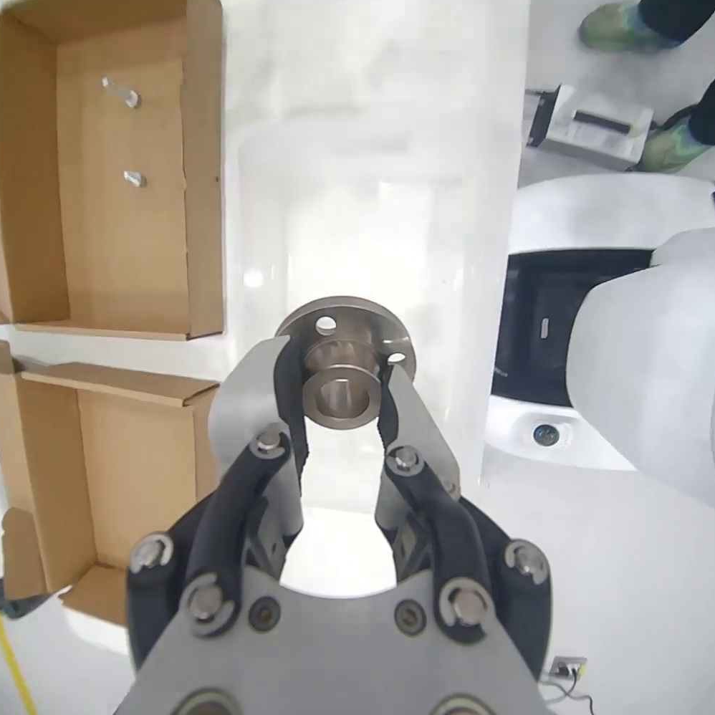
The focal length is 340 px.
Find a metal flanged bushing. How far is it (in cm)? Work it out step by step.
Location: (349, 340)
Endpoints: (329, 298), (373, 419)
Apparent span = sqrt((373 - 329)^2 + (419 - 298)^2) = 129 px
Real span ≈ 4.7 cm
Distance = focal length * real span / apparent span = 340 * 4.7 / 129 = 12.4 cm
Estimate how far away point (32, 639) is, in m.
1.72
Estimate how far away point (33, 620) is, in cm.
168.0
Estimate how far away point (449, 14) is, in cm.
27.3
